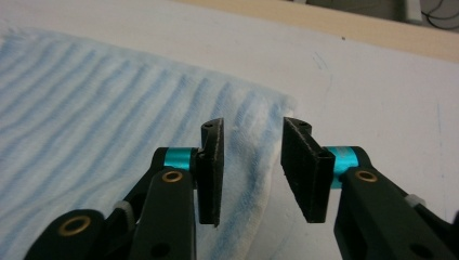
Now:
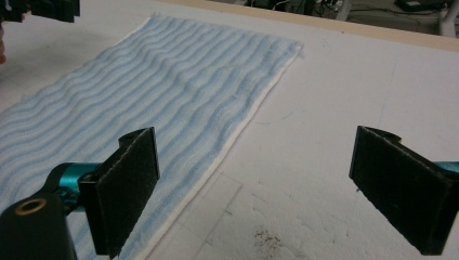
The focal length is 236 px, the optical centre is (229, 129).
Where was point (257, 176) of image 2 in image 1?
out of view
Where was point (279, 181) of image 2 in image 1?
out of view
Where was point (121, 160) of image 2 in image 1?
on the gripper
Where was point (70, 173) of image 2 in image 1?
on the gripper
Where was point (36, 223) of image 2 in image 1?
on the gripper
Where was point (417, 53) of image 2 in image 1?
out of view
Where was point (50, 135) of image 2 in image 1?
out of view
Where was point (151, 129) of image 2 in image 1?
on the gripper
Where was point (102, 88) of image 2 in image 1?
out of view
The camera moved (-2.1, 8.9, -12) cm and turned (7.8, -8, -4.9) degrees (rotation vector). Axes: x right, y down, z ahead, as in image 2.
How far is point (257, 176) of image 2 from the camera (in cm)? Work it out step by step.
In image 1: out of view, so can't triangulate
Depth by eye ~ 18.3 cm
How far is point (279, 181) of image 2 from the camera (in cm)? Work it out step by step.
In image 1: out of view, so can't triangulate
Depth by eye ~ 17.8 cm
